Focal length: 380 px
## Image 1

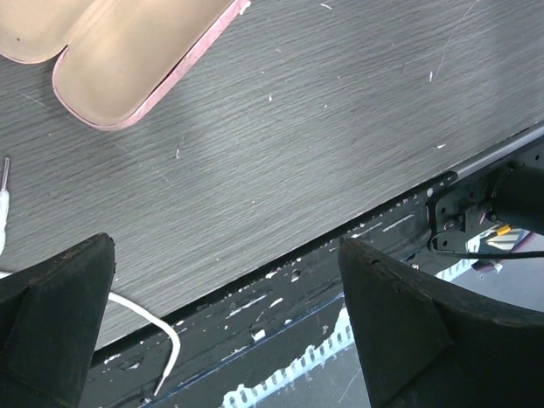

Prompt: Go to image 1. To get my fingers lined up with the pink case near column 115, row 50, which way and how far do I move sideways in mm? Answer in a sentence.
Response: With respect to the gripper tips, the lateral displacement of the pink case near column 115, row 50 is 61 mm left.

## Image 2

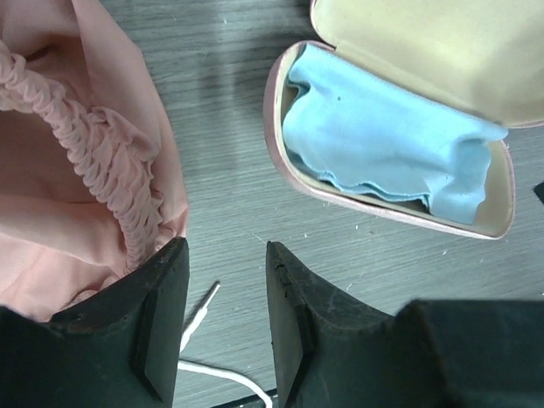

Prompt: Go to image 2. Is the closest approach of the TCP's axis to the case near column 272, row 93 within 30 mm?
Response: no

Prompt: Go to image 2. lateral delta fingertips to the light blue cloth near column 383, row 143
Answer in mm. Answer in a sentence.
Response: The lateral offset of the light blue cloth near column 383, row 143 from the gripper fingertips is 72 mm right.

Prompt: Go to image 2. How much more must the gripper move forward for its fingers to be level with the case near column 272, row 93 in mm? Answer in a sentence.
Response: Counting only the direction the gripper points, the case near column 272, row 93 is ahead of the jaw tips by 31 mm.

